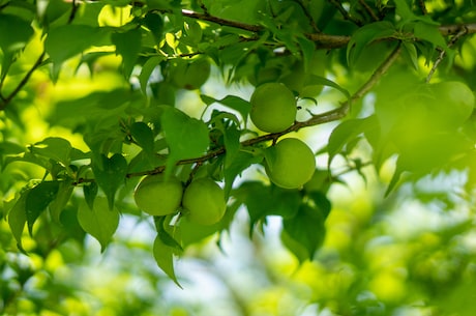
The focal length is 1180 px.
camera to the unripe fruit seen at (x=272, y=108) distance pls
In inches, please. Just the number. -> 35.5
Between the green leaf seen at (x=183, y=136) and the thin twig seen at (x=296, y=125), what's the distance (inches)? Just the number. -> 6.4
Which of the green leaf seen at (x=183, y=136) or the thin twig seen at (x=296, y=125) is the shorter distance from the camera? -> green leaf
